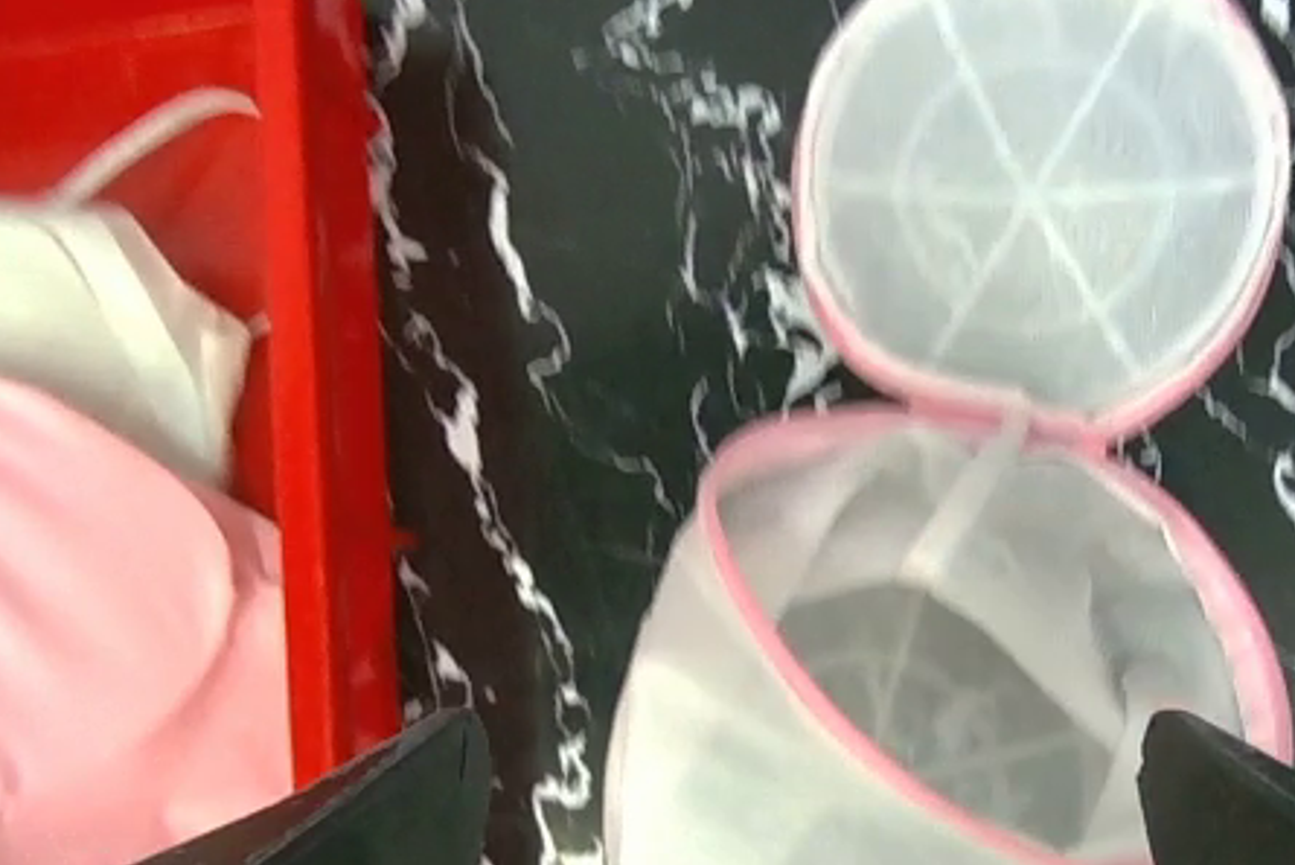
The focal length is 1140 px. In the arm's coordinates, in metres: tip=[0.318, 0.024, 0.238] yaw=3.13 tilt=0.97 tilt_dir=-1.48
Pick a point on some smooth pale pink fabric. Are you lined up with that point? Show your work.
Smooth pale pink fabric: at (82, 610)
Spot straight below the gripper: (917, 712)
Offset right in the picture ≈ -0.242 m
Offset up in the picture ≈ 0.032 m
Picture right, in the arm's axes = (cos(yaw), sin(yaw)) = (cos(3.13), sin(3.13)) = (-1.000, 0.012)
Picture up, in the arm's axes = (-sin(yaw), cos(yaw)) = (-0.012, -1.000)
Move = offset right * picture right + offset up * picture up = -0.242 * (-1.000, 0.012) + 0.032 * (-0.012, -1.000) = (0.242, -0.035) m
Goal = tip + move = (0.318, 0.024) + (0.242, -0.035) = (0.560, -0.011) m
Length of the move = sqrt(0.242^2 + (-0.035)^2) = 0.245 m
Lined up (within 0.02 m)? 0.245 >= 0.02, so no
